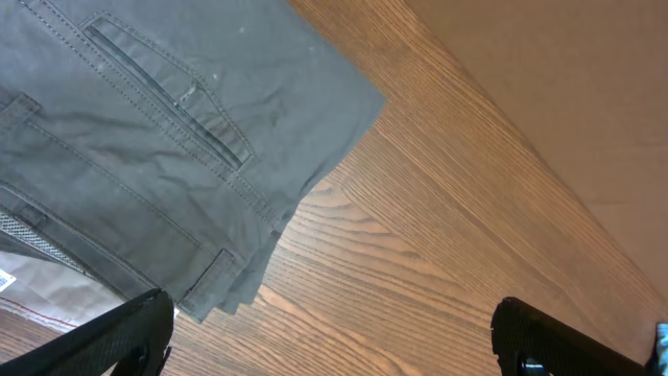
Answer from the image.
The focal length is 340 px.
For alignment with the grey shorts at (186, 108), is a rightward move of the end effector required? No
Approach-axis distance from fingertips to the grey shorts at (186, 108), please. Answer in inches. Close to 6.8 in.
